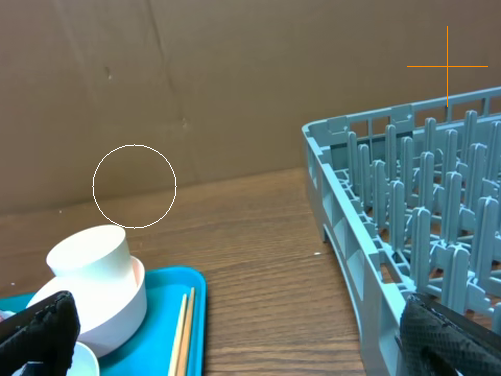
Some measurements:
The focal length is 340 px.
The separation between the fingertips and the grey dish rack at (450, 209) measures 12.3 in.
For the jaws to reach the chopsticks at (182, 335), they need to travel 2.0 in to the left, 7.0 in down and 5.9 in forward.
